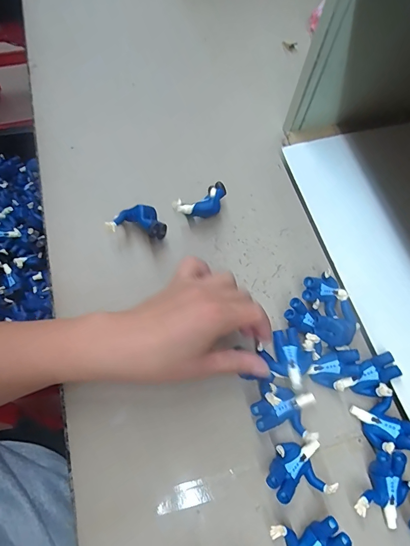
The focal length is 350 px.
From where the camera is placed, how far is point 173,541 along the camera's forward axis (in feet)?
0.90

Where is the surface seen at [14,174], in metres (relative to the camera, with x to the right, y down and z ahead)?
(-0.355, -0.184, 0.655)

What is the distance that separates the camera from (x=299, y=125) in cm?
43.5

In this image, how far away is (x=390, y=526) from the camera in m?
0.28

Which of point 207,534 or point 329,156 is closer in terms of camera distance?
point 207,534

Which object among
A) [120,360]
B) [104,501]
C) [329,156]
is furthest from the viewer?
[329,156]

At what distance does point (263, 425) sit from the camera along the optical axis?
293 mm

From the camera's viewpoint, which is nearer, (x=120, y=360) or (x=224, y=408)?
(x=120, y=360)

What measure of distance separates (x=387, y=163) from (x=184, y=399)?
371 millimetres

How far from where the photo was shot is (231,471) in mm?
296

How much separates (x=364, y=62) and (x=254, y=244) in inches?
8.93

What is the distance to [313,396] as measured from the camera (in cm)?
31.3

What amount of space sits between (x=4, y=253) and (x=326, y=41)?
1.720ft

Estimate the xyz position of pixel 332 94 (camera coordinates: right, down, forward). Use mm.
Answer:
(146, -204, 402)

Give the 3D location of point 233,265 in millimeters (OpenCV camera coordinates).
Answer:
(30, -8, 372)

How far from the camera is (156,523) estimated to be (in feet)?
0.92

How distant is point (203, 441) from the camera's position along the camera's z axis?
1.001 feet

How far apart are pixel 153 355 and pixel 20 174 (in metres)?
0.55

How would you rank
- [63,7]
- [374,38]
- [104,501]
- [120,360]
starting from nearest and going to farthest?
[120,360], [104,501], [374,38], [63,7]

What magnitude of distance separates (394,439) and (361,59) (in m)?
0.37

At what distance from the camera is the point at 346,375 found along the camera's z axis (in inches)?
12.59

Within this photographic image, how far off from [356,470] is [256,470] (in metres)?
0.09
